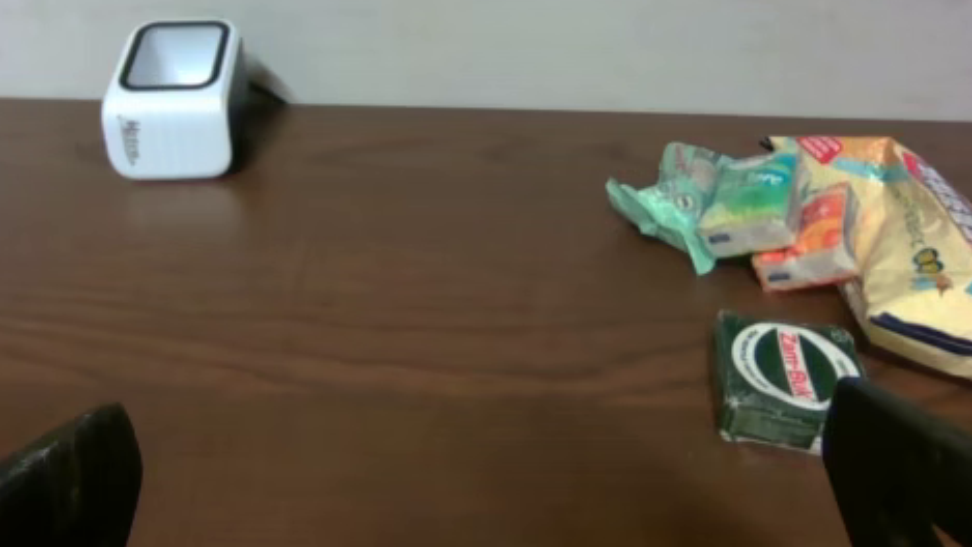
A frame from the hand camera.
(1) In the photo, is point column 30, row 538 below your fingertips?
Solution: yes
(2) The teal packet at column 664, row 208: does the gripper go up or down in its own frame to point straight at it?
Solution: down
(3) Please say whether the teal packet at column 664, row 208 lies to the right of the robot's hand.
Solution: yes
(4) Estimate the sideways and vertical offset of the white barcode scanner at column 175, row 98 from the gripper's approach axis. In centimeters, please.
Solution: left by 20.7, then down by 5.4
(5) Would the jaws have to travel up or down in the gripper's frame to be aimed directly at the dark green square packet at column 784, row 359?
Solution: down
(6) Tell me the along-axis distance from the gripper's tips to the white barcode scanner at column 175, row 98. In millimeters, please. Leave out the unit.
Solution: 386
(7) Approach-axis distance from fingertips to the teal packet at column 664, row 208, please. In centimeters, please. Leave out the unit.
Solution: 31.5
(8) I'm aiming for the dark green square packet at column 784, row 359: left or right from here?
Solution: right
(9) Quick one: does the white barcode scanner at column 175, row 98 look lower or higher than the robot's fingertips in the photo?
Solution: higher
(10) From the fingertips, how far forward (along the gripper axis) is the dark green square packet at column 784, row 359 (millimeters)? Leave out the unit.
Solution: 186
